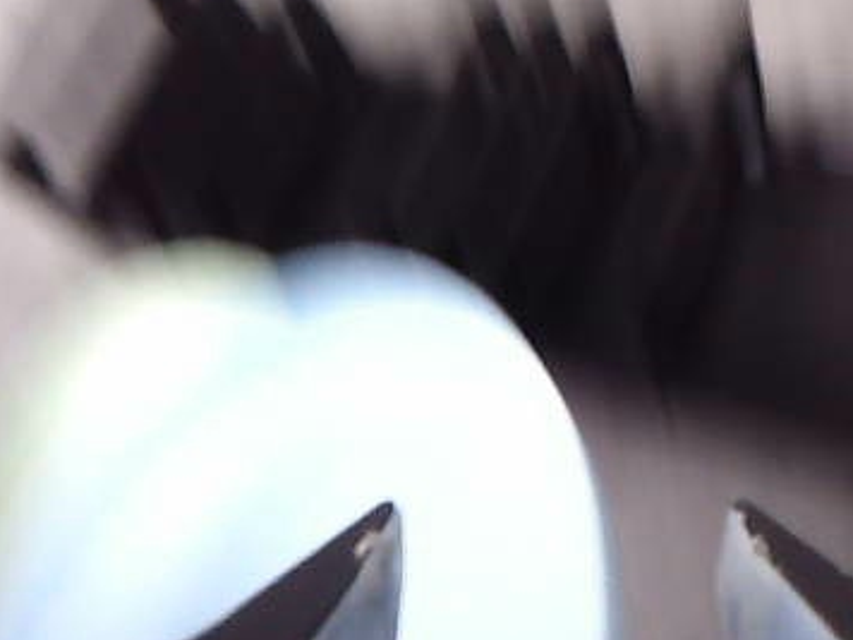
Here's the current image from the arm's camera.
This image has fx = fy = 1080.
Measured from the fingertips, the rack near column 571, row 204 is 26.1 centimetres away.
